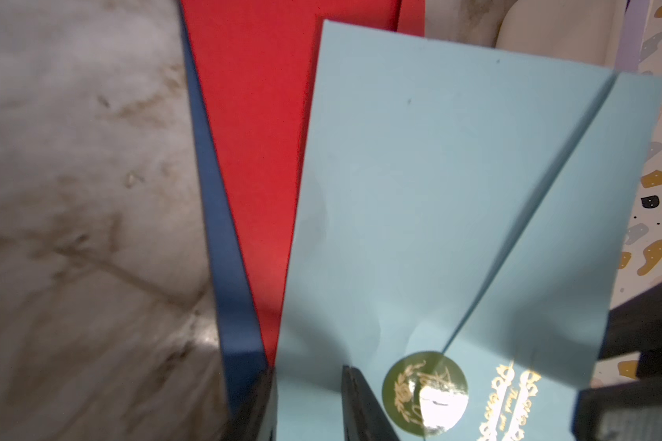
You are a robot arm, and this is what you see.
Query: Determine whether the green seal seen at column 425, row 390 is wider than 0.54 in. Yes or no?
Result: Yes.
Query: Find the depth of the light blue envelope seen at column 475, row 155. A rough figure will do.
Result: 3 in.
